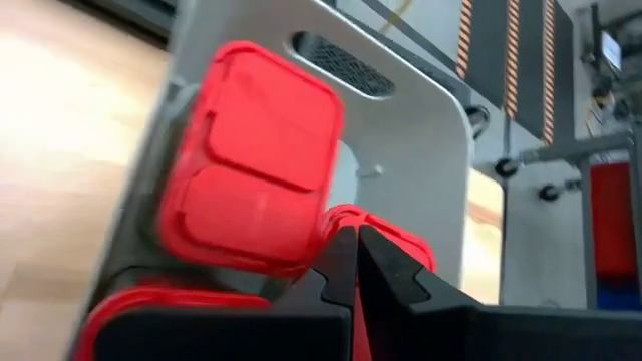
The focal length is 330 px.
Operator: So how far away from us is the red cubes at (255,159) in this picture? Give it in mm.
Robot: 89 millimetres.
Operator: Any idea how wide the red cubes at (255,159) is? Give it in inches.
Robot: 1.7 inches.
